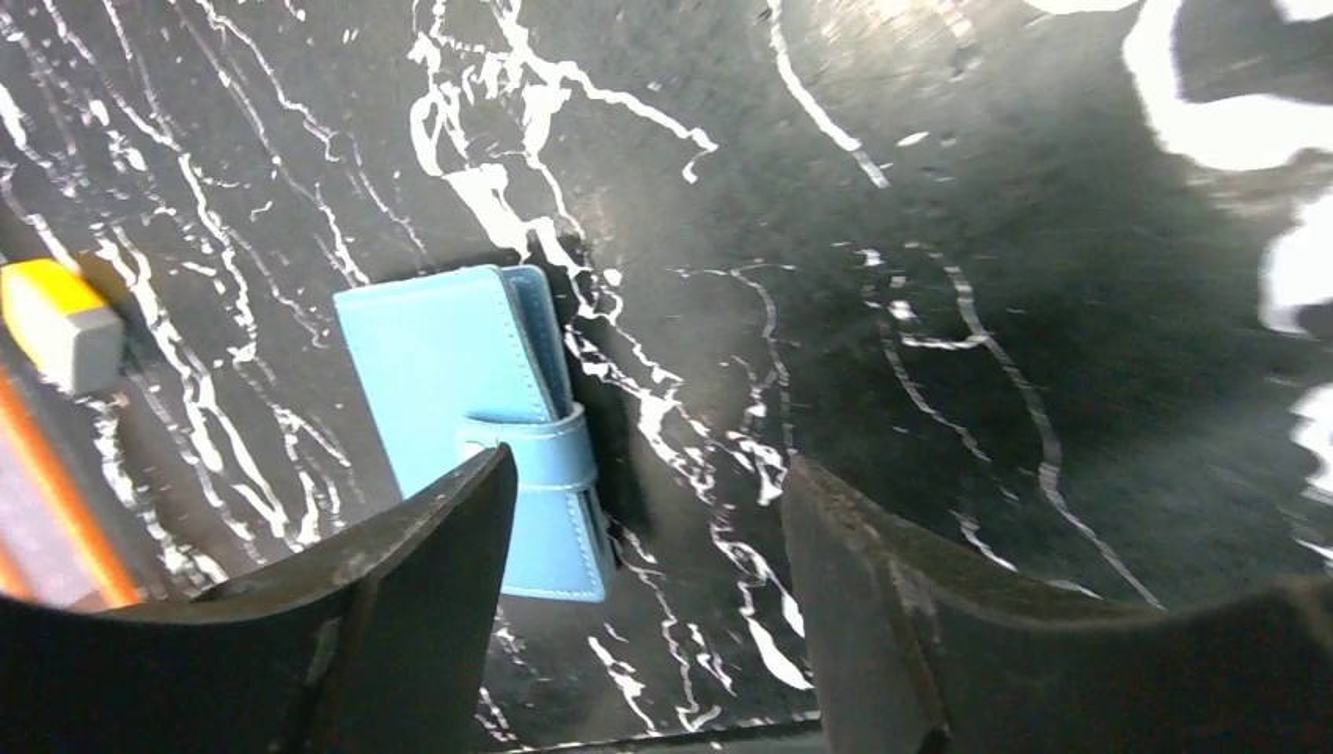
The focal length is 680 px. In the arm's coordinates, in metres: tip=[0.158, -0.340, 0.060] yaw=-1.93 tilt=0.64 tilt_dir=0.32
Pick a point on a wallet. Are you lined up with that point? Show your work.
Wallet: pixel (451, 333)
Going straight down, the gripper lands at: (707, 399)
Error right in the picture: about -0.069 m
Error up in the picture: about 0.014 m
Picture right, in the arm's axes = (cos(yaw), sin(yaw)) = (cos(-1.93), sin(-1.93)) = (-0.352, -0.936)
Picture up, in the arm's axes = (-sin(yaw), cos(yaw)) = (0.936, -0.352)
Move = error right * picture right + error up * picture up = -0.069 * (-0.352, -0.936) + 0.014 * (0.936, -0.352) = (0.037, 0.060) m
New position = tip + move = (0.158, -0.340) + (0.037, 0.060) = (0.195, -0.280) m
Length of the move = sqrt(0.037^2 + 0.060^2) = 0.070 m
Lined up (within 0.02 m)? 0.070 >= 0.02, so no
